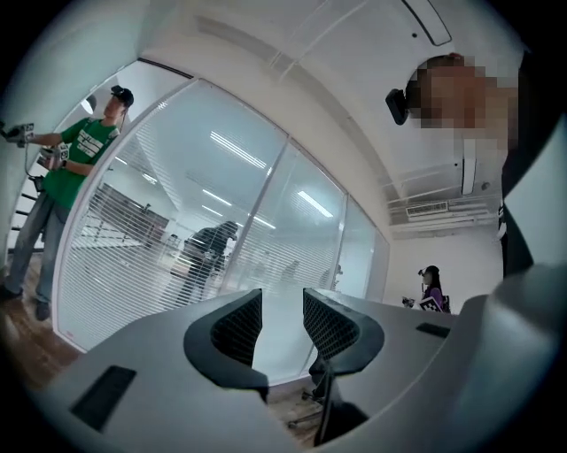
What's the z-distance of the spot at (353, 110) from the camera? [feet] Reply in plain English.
In this image, the depth of the spot at (353, 110) is roughly 4 ft.

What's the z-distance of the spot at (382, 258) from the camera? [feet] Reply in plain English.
In this image, the depth of the spot at (382, 258) is roughly 7 ft.

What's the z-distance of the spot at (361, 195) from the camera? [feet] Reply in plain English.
In this image, the depth of the spot at (361, 195) is roughly 6 ft.

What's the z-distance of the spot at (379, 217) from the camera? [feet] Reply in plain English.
In this image, the depth of the spot at (379, 217) is roughly 7 ft.

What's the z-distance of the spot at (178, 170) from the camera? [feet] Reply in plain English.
In this image, the depth of the spot at (178, 170) is roughly 2 ft.

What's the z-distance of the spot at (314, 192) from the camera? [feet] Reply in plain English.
In this image, the depth of the spot at (314, 192) is roughly 4 ft.

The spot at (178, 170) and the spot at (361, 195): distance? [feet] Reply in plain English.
In the real scene, the spot at (178, 170) and the spot at (361, 195) are separated by 7 ft, point to point.

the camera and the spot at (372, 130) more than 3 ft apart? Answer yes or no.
Yes.

